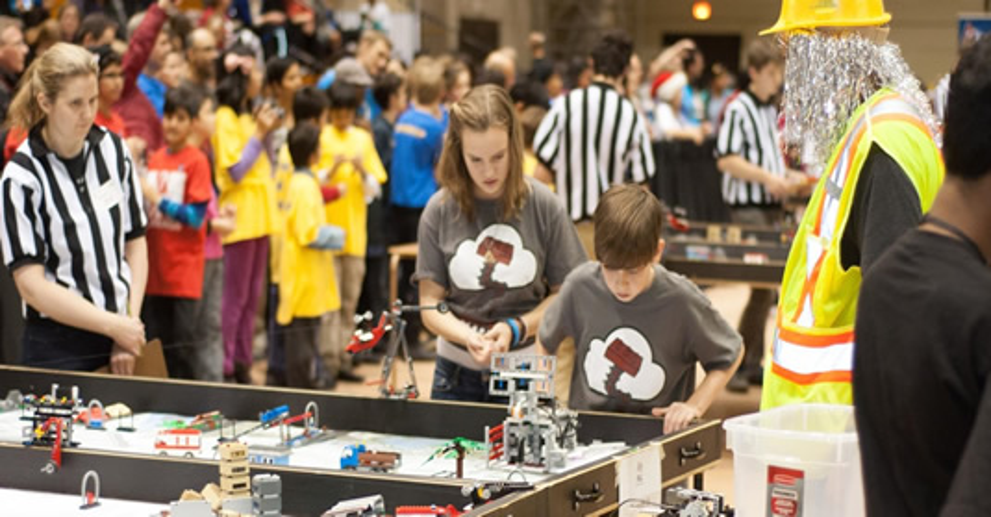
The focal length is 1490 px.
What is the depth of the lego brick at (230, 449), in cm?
288.5
